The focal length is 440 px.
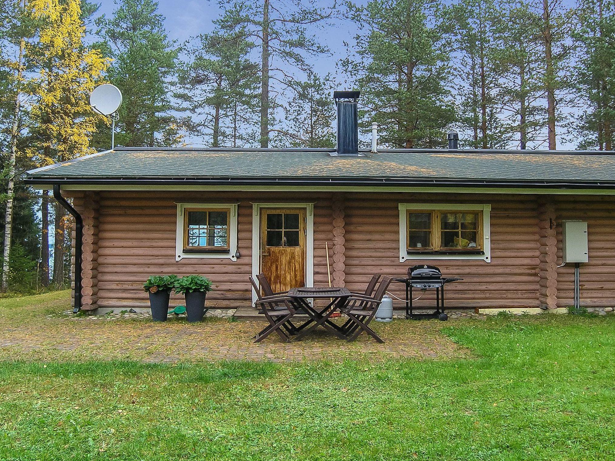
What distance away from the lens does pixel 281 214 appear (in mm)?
8764

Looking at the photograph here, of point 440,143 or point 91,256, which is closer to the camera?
point 91,256

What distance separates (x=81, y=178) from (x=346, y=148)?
19.8 ft

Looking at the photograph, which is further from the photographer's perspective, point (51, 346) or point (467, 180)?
point (467, 180)

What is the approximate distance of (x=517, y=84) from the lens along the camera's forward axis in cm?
1777

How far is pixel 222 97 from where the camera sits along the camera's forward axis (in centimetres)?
1880

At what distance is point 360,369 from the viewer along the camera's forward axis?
184 inches

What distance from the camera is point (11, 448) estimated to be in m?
2.88

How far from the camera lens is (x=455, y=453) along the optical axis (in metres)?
2.80

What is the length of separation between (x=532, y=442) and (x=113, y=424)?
2978 millimetres

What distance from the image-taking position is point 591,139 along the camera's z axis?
17642mm

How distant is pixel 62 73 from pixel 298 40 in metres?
9.09

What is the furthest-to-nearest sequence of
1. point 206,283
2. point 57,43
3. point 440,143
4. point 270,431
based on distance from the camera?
point 440,143
point 57,43
point 206,283
point 270,431

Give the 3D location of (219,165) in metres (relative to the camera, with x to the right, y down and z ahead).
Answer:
(-1.86, -1.37, 9.23)

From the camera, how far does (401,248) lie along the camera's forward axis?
28.2ft

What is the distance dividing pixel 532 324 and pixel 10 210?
15286mm

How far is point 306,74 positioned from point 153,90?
6.42 metres

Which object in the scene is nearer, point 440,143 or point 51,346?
point 51,346

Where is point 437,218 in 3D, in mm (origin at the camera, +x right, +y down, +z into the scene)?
(2573, -239, 8687)

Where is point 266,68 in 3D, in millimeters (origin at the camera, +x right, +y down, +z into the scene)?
(-1708, -6843, 18459)

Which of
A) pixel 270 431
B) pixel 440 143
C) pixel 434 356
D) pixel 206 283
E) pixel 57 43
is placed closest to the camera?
pixel 270 431

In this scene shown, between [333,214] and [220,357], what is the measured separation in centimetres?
397

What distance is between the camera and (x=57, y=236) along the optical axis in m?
18.4
